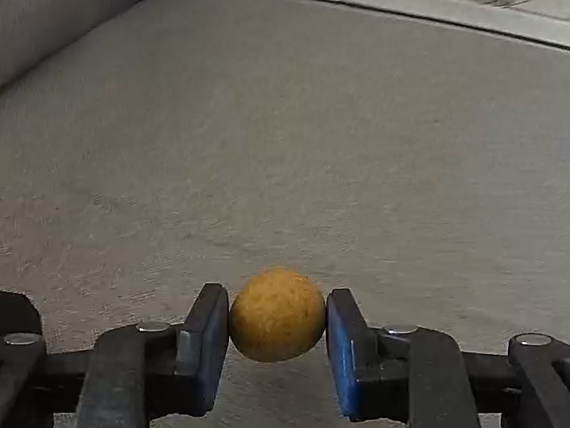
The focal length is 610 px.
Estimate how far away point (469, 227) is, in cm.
22.6
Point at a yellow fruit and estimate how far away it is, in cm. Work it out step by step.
Location: (276, 315)
Edge pixels: (277, 269), (277, 360)
Apparent size = 360 - 269 = 91 px
Physical size ≈ 2.1 cm
Distance from the camera = focal length × physical size / apparent size = 610 × 2.1 / 91 = 14.1 cm
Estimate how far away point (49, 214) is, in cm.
23.1
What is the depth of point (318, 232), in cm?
22.7
